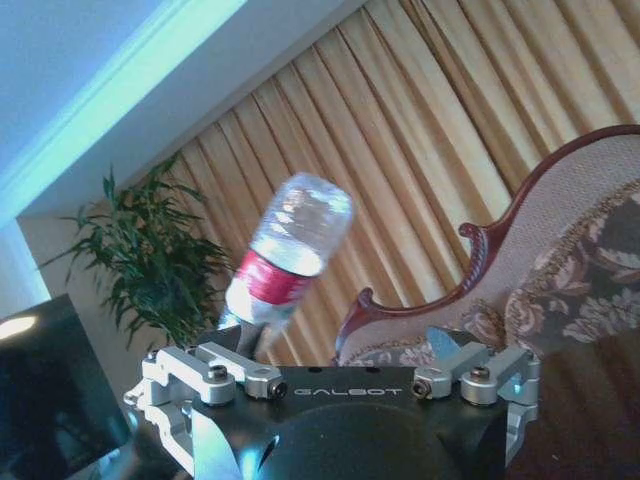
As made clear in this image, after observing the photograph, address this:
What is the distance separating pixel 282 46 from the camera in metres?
2.21

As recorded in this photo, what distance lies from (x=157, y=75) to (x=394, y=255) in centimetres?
162.4

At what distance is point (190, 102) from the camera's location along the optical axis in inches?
90.03

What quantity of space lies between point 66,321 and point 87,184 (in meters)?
0.91

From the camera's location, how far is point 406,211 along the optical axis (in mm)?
2324

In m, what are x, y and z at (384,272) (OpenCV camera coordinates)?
(0.421, 0.191, 2.421)

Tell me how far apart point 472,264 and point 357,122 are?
1.14 meters

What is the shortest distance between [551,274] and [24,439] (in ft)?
8.23

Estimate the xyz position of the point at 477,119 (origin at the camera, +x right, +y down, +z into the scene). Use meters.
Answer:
(0.879, -0.666, 2.128)

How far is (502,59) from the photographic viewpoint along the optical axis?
207.1 cm

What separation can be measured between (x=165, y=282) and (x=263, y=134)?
1.16m

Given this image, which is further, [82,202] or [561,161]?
[82,202]

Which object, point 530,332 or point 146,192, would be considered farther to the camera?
point 146,192

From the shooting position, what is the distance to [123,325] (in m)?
2.75

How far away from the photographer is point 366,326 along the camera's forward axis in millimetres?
1901

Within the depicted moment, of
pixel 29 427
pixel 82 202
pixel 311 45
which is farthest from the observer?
pixel 82 202

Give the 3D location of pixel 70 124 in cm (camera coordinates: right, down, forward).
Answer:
(-138.9, -66.2, 219.3)

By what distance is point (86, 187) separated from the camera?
262.2 centimetres

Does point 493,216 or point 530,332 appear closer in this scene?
point 530,332

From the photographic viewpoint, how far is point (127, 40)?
1918mm

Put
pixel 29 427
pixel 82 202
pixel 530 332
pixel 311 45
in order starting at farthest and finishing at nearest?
pixel 82 202 > pixel 311 45 > pixel 29 427 > pixel 530 332

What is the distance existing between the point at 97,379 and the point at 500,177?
252.1 cm

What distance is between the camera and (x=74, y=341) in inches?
88.43
